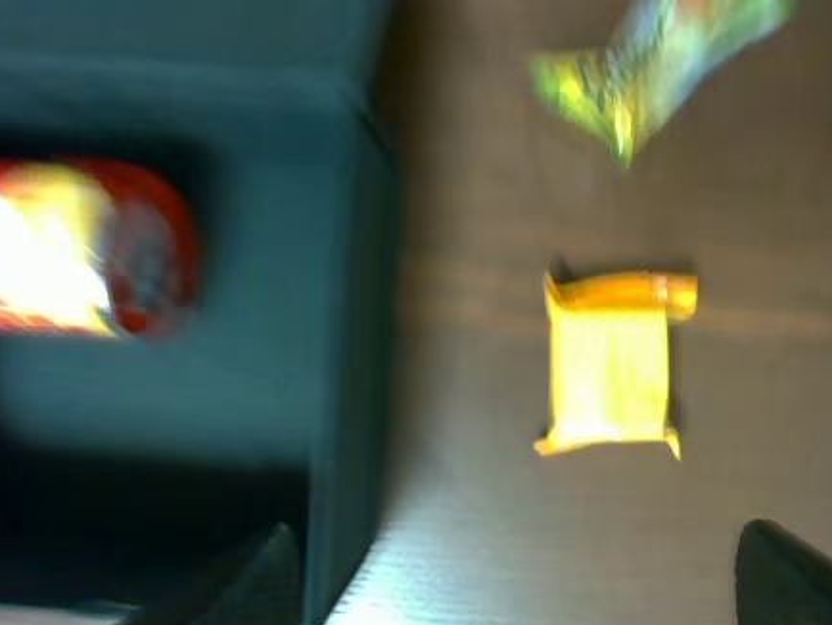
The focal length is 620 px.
Prompt: Calculate the end-effector-frame translation, excluding approach, that aligns the gripper with the can. Give it in millimeters. Positive means right and up.
Response: [-161, +13]

Prompt: Estimate the straight-line distance from the gripper tips to the yellow Apollo cake packet at 614,313. Give it in millimeters.
Response: 181

Prompt: how much further forward from the fingertips to the can
Give it in millimeters.
Response: 135

